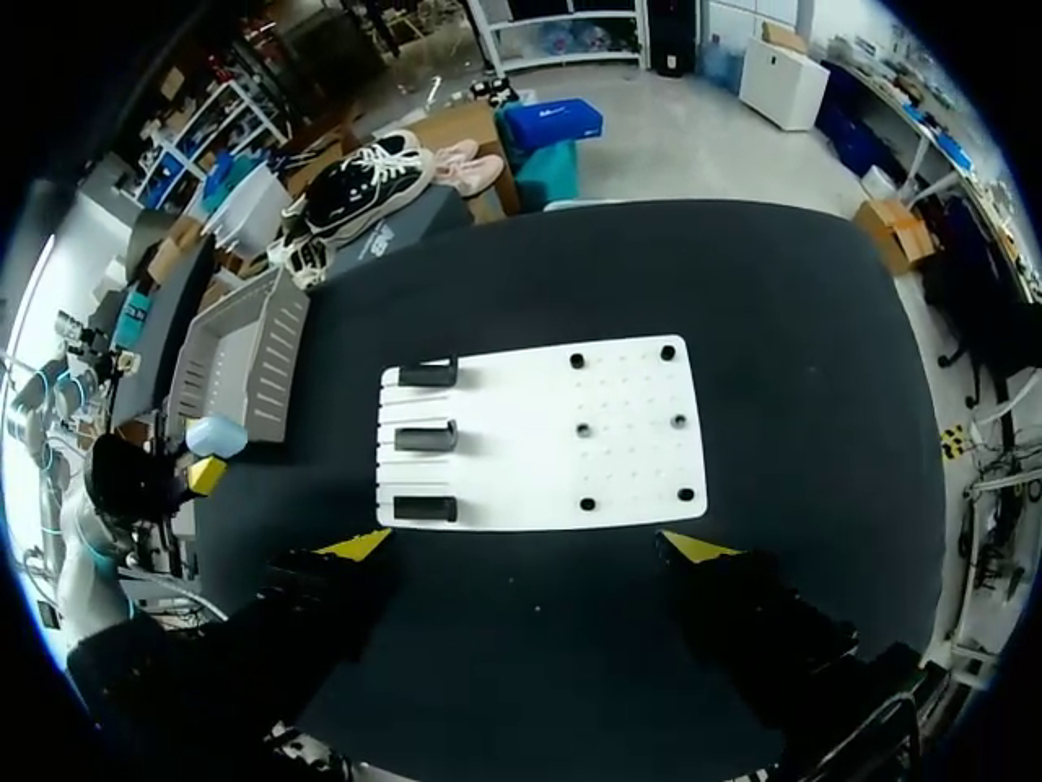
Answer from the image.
[request] How far does the camera sit from the board? Use centimetres. Use a full sentence.
[reply] Looking through the camera, the board is about 26.8 centimetres away.
[request] Would a 40 centimetres slot accommodate the board widthwise?
[reply] Yes.
[request] Tell me the distance from the camera to the basket. Use centimetres. Use a full sentence.
[reply] Looking through the camera, the basket is about 44.4 centimetres away.
[request] How much distance lies between the board at (619, 473) and the basket at (236, 351), point to point? Use centimetres. Use a full sentence.
[reply] The vector from the board to the basket has a length of 63.9 centimetres.
